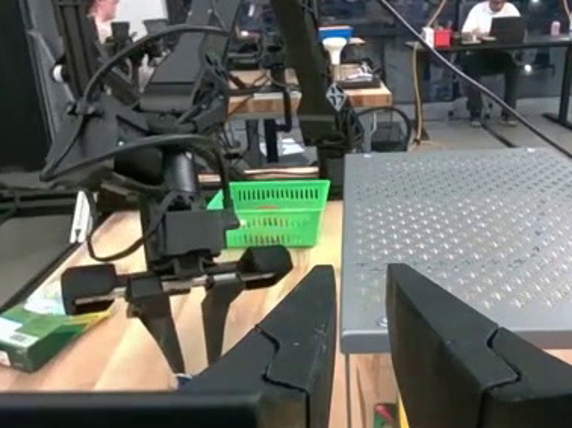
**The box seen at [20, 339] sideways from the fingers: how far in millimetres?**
Left by 276 mm.

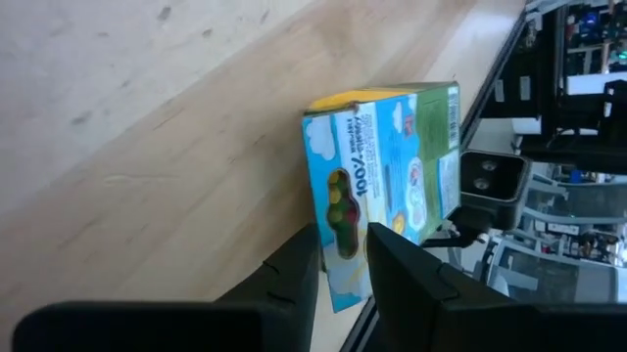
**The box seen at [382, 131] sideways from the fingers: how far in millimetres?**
Right by 15 mm.

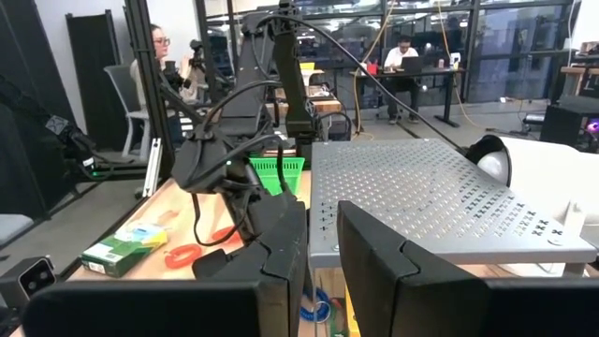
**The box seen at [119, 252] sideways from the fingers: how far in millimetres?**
Left by 272 mm.

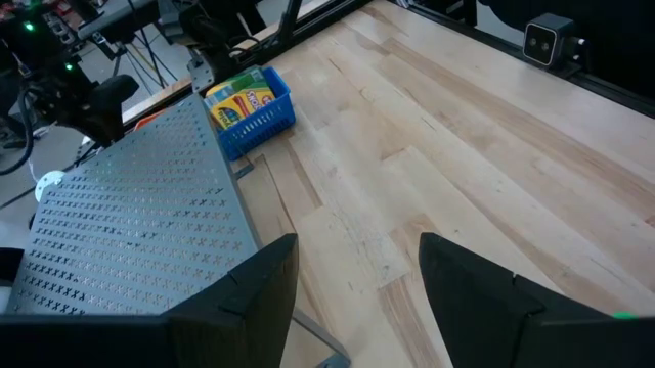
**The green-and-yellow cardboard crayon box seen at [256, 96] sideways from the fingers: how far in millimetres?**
Left by 125 mm.

